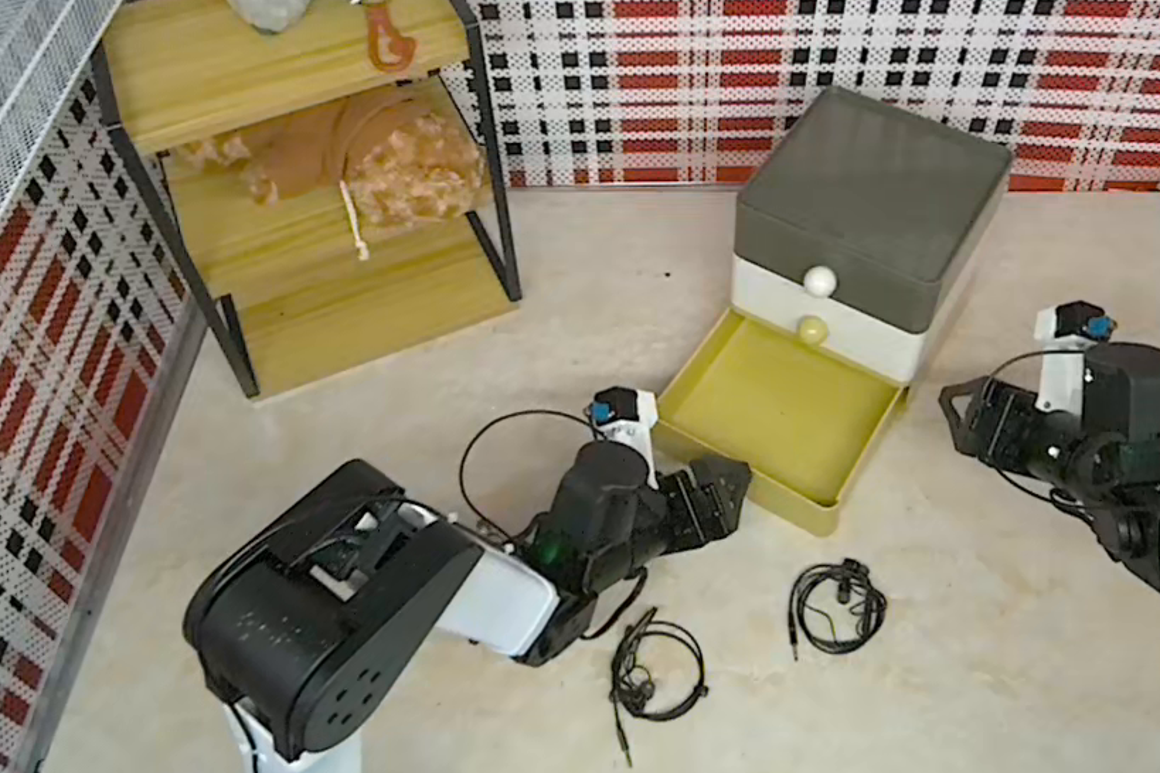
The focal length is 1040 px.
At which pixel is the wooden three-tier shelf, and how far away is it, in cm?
(322, 203), 96.8 cm
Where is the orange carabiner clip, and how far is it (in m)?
(402, 54), 0.868 m
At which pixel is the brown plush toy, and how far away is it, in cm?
(401, 157), 89.9 cm
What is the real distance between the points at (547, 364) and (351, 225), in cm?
25.0
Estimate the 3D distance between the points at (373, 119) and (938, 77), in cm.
63.6
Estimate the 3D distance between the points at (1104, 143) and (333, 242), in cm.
87.9
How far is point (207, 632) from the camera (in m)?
0.506
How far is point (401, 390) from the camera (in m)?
1.074
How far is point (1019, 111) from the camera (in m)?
1.214
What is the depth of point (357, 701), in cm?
50.2
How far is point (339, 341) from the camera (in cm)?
111.1
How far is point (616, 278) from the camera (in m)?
1.164
